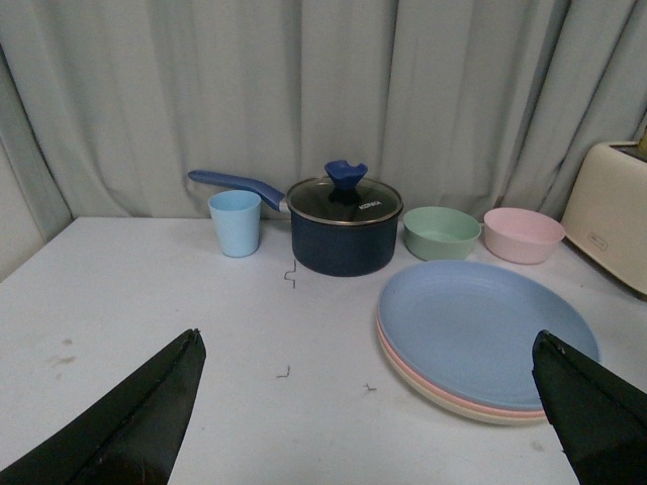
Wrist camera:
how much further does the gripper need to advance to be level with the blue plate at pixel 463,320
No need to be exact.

about 29 centimeters

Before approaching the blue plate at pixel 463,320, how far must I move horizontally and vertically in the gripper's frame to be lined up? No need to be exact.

right: 16 centimeters, down: 25 centimeters

